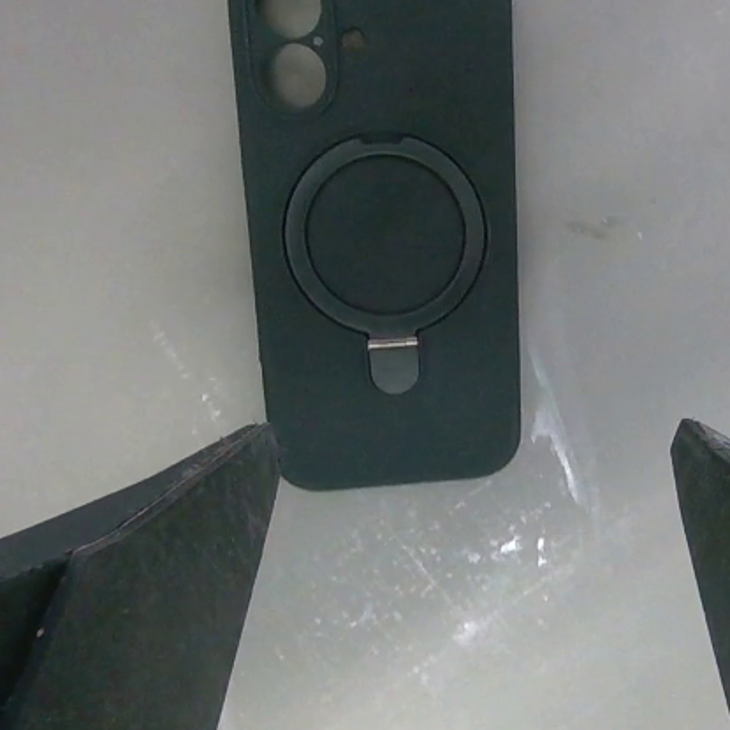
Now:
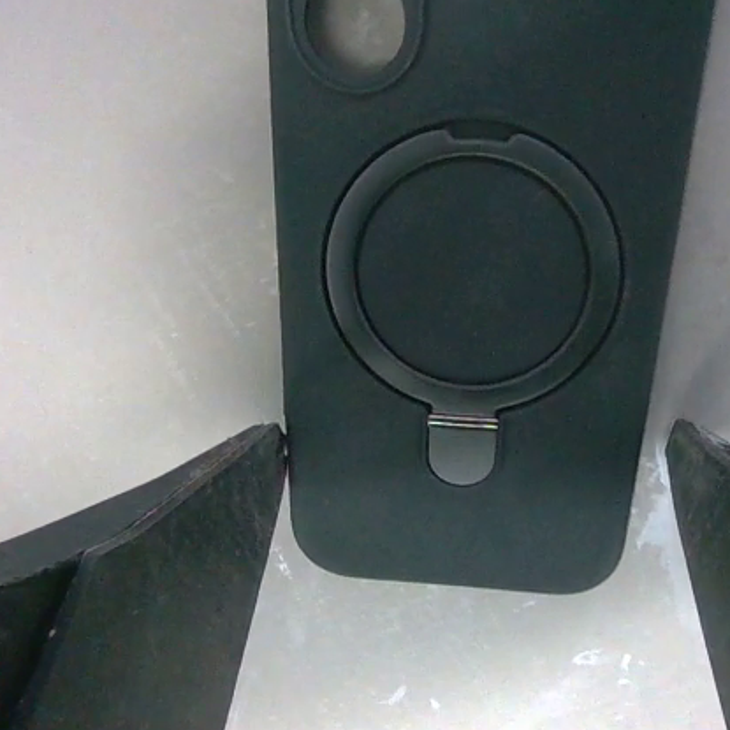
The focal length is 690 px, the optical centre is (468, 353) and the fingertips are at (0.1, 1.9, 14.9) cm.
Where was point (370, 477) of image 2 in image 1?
[329, 399]
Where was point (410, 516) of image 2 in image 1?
[361, 426]
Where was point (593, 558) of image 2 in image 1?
[500, 441]
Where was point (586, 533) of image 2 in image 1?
[491, 421]
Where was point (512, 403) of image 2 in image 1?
[426, 324]
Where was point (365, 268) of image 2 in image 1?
[312, 240]
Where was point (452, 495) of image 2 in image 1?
[391, 403]
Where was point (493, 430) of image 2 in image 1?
[415, 346]
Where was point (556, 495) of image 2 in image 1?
[465, 392]
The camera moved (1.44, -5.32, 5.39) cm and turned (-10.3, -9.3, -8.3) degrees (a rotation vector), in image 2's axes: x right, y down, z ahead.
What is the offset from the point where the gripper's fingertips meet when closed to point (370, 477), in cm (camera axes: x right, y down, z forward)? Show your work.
In image 1: (329, 399)
Lens distortion: small
Without the rotation = (329, 399) rotated by (10.3, 9.3, 8.3) degrees = (446, 263)
Disparity in y = 263 − 477 = -214 px
Pixels from centre = 263 − 353 = -90 px
Depth = (focal length × move down − pixels from centre × move ahead) / disparity = (690 × (-5.32) − (-90) × 5.39) / (-214) = (-3670.8 − (-485.1)) / (-214) = -3185.7 / (-214) = 14.9 cm
Right of the camera = (x − centre x) × depth / focal length = (370 − 468) × 14.9 / 690 = -2.1 cm
Down from the camera = (y − centre y) × depth / focal length = (477 − 353) × 14.9 / 690 = 2.7 cm
Offset = (right, down, depth) − fingertips = (-2.1, 2.7, 14.9) − (0.1, 1.9, 14.9) = (-2.2, 0.8, 0.0) cm
Between the fingers? maybe
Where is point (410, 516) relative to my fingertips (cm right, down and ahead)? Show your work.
In image 1: (361, 426)
Lens distortion: small
Without the rotation = (361, 426) rotated by (10.3, 9.3, 8.3) degrees = (474, 294)
Disparity in y = 294 − 516 = -222 px
Pixels from centre = 294 − 353 = -59 px
Depth = (focal length × move down − pixels from centre × move ahead) / disparity = (690 × (-5.32) − (-59) × 5.39) / (-222) = (-3670.8 − (-318.01)) / (-222) = -3352.79 / (-222) = 15.1 cm
Right of the camera = (x − centre x) × depth / focal length = (410 − 468) × 15.1 / 690 = -1.3 cm
Down from the camera = (y − centre y) × depth / focal length = (516 − 353) × 15.1 / 690 = 3.6 cm
Offset = (right, down, depth) − fingertips = (-1.3, 3.6, 15.1) − (0.1, 1.9, 14.9) = (-1.4, 1.7, 0.2) cm
Between the fingers? maybe
